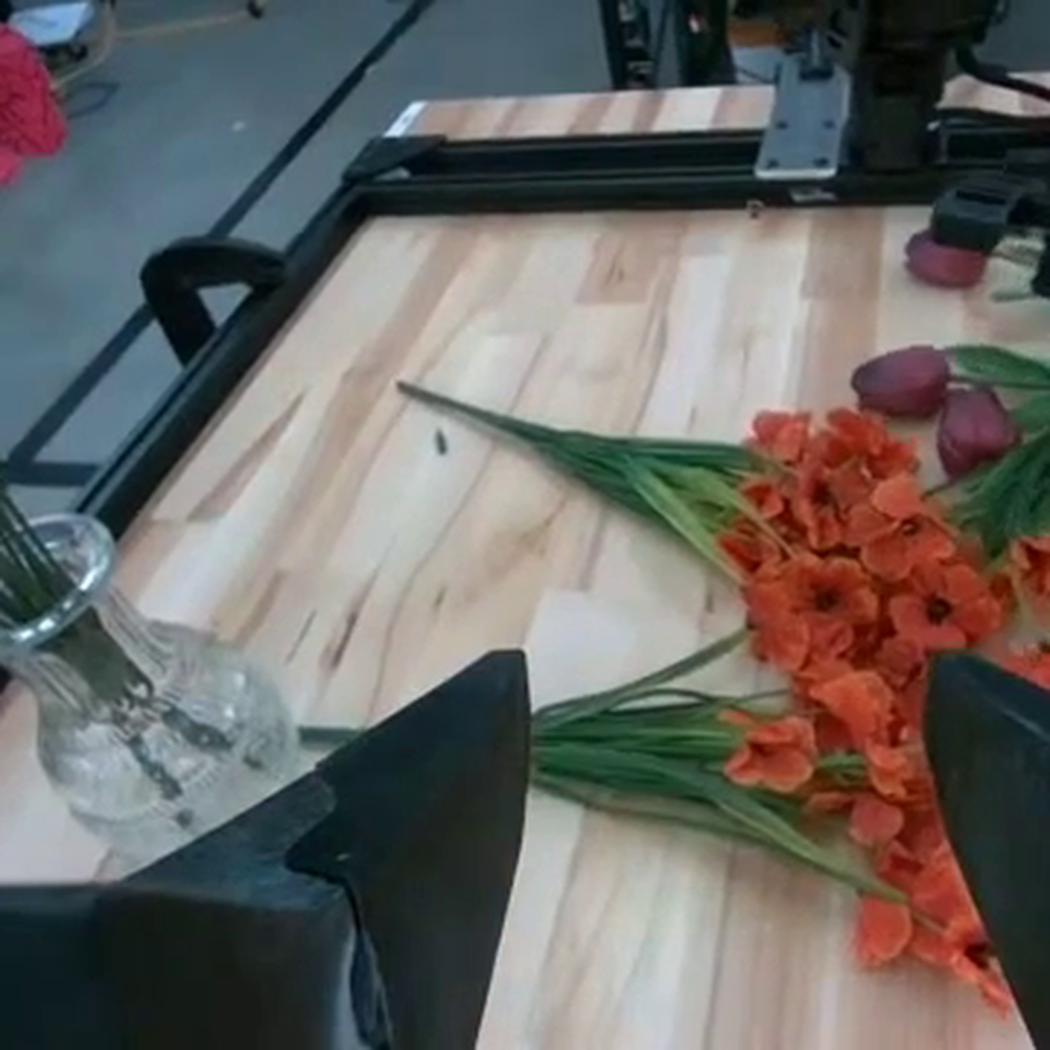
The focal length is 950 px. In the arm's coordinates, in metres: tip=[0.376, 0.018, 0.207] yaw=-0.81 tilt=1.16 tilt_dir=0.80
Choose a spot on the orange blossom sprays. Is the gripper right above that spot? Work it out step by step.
Orange blossom sprays: at (882, 596)
Going straight down, the gripper lands: below the image
Gap right in the image ≈ 0.058 m
Gap up in the image ≈ 0.162 m
Image right, in the arm's axes = (cos(yaw), sin(yaw)) = (cos(-0.81), sin(-0.81)) = (0.689, -0.724)
Image up, in the arm's axes = (-sin(yaw), cos(yaw)) = (0.724, 0.689)
Move = gap right · image right + gap up · image up = 0.058 · (0.689, -0.724) + 0.162 · (0.724, 0.689) = (0.157, 0.070) m
Target = tip + move = (0.376, 0.018) + (0.157, 0.070) = (0.533, 0.088) m
Length of the move = √(0.157² + 0.070²) = 0.172 m
Lined up (within 0.02 m)? 0.172 ≥ 0.02, so no
